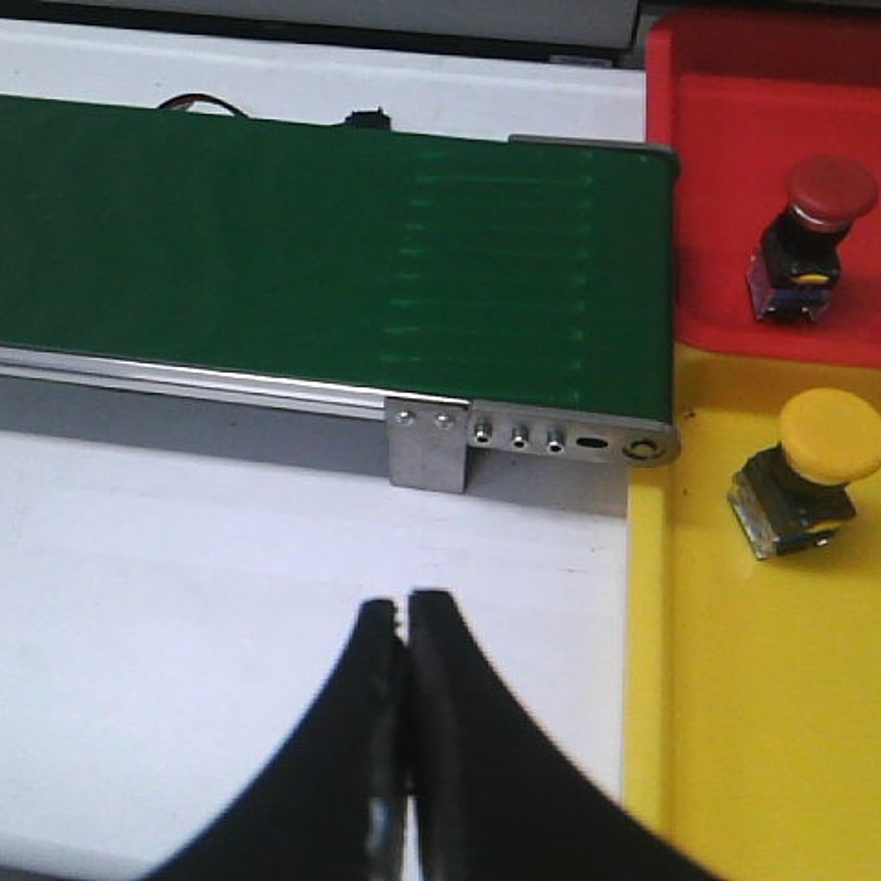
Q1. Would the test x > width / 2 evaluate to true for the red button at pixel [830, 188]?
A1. yes

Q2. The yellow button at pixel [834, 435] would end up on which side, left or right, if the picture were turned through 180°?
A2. left

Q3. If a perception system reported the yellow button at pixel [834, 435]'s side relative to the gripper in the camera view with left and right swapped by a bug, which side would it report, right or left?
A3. left

